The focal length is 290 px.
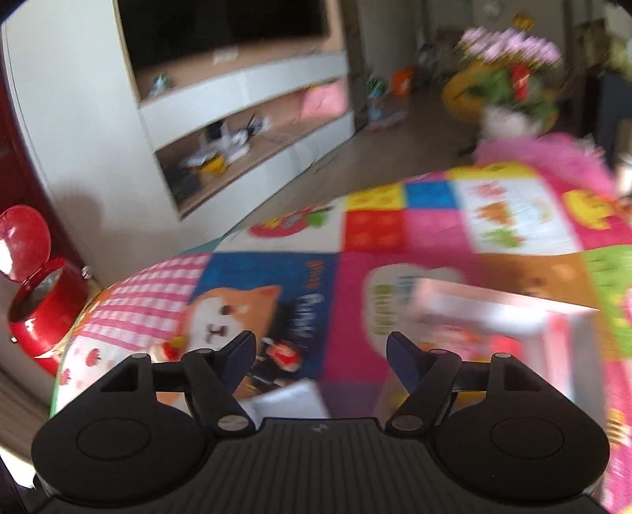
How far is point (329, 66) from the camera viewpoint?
5.746ft

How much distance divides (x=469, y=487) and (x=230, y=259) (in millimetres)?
425

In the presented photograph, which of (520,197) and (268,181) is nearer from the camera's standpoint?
(520,197)

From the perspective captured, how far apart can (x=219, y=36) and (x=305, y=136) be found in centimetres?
84.8

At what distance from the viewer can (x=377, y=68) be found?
3012mm

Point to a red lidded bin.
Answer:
(38, 308)

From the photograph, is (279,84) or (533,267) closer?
(533,267)

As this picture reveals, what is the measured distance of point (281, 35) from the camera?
1.408m

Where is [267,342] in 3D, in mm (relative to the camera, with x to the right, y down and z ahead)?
(-57, 82, 309)

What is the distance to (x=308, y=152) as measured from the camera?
5.916ft

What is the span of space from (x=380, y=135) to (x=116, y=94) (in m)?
2.000

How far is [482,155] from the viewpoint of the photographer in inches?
31.21

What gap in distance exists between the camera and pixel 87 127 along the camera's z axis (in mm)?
679

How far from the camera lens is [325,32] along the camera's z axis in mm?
1707

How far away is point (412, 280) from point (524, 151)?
1.839 feet

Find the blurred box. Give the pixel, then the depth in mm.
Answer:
(514, 324), 244 mm

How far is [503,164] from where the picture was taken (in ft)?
1.737

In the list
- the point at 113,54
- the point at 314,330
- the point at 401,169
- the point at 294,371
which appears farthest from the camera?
the point at 401,169

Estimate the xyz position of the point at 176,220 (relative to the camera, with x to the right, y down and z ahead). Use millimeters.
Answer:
(-619, -198, 1152)
